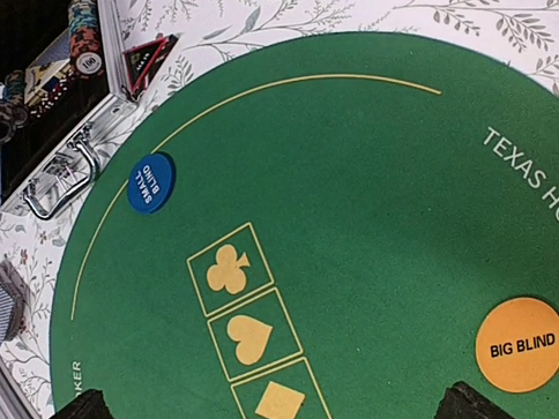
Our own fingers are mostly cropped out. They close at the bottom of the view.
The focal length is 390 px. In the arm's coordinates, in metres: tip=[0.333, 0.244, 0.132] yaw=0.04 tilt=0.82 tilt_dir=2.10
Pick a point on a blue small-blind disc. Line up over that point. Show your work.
Blue small-blind disc: pixel (150, 182)
Going straight down, the gripper lands at: (374, 359)
Gap right in the picture ≈ -0.161 m
Gap up in the picture ≈ 0.128 m
Picture right, in the arm's axes = (cos(yaw), sin(yaw)) = (cos(0.04), sin(0.04)) = (0.999, 0.040)
Picture up, in the arm's axes = (-sin(yaw), cos(yaw)) = (-0.040, 0.999)
Move = gap right × picture right + gap up × picture up = -0.161 × (0.999, 0.040) + 0.128 × (-0.040, 0.999) = (-0.166, 0.121) m
Target = tip + move = (0.333, 0.244) + (-0.166, 0.121) = (0.167, 0.365) m
Length of the move = √((-0.166)² + 0.121²) = 0.205 m
Lined up before moving (within 0.02 m)? 0.205 ≥ 0.02, so no
